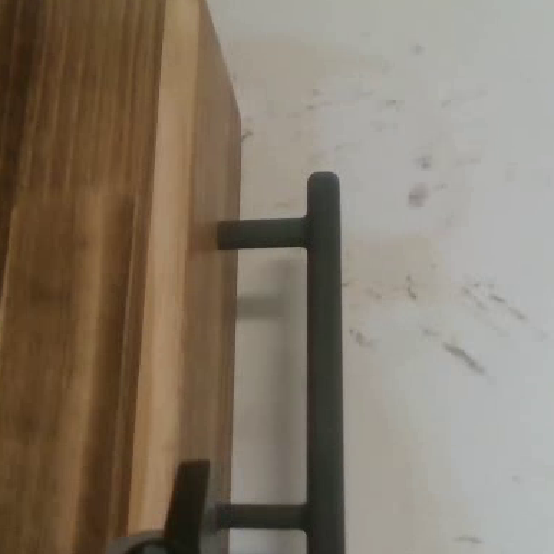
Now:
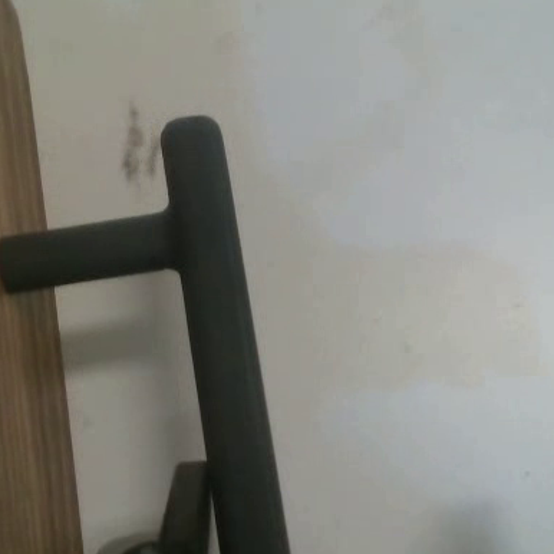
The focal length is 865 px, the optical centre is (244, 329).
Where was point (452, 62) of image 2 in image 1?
out of view
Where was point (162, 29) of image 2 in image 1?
out of view
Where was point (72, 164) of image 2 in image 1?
[539, 183]
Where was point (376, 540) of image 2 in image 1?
out of view
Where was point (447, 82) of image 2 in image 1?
out of view
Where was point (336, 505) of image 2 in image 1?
out of view
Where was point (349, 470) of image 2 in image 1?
out of view
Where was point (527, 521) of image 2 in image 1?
out of view
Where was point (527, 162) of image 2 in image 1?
out of view
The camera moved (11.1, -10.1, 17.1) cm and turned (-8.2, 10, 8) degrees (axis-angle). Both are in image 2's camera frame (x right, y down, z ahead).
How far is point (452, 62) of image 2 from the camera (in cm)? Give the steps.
Same point in image 1: out of view, so can't triangulate
Depth by eye ≈ 28.3 cm
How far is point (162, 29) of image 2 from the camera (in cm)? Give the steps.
Same point in image 1: out of view, so can't triangulate
Depth by eye ≈ 28.8 cm
